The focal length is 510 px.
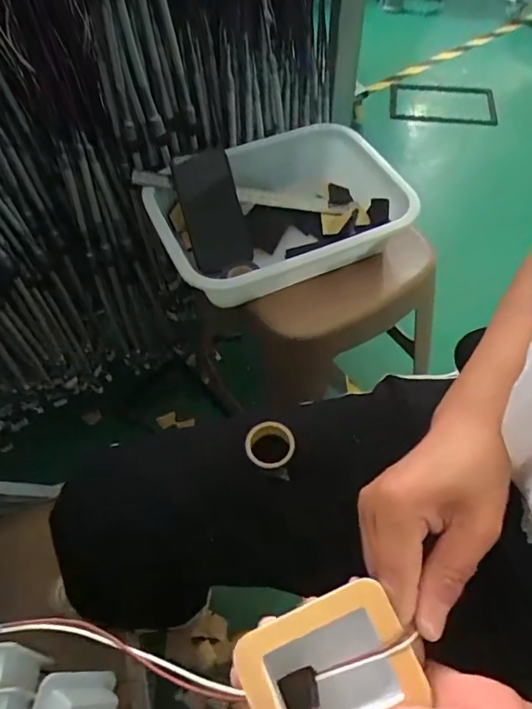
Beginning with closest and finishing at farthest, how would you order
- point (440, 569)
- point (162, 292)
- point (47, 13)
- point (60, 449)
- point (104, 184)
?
point (440, 569), point (47, 13), point (104, 184), point (162, 292), point (60, 449)

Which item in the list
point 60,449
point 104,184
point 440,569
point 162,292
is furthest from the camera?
point 60,449

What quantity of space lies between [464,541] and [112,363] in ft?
2.80

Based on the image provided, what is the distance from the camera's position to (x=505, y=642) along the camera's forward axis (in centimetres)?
29.5

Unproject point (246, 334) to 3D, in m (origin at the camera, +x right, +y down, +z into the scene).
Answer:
(-0.042, -0.042, 1.099)

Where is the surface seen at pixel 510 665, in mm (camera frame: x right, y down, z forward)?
(138, 175, 288)

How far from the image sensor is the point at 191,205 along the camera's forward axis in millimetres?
738

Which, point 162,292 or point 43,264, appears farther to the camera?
point 162,292

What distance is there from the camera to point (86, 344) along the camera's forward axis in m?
0.94

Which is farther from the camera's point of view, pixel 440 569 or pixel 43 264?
pixel 43 264

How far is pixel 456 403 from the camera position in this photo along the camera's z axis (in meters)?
0.32

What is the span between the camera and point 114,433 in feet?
3.62

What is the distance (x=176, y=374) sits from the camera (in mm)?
1098

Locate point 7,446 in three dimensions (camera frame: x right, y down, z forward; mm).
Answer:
(-522, 186, 1034)

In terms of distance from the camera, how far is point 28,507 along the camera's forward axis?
87.7 cm

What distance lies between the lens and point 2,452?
40.77 inches

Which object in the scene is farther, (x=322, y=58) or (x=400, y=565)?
(x=322, y=58)

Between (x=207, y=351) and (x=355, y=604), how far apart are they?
0.87 m

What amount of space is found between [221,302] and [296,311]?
0.313 ft

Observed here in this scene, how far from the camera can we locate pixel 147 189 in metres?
0.69

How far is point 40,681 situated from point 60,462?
0.69m

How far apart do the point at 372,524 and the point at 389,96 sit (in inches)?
71.21

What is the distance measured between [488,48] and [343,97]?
4.715 ft
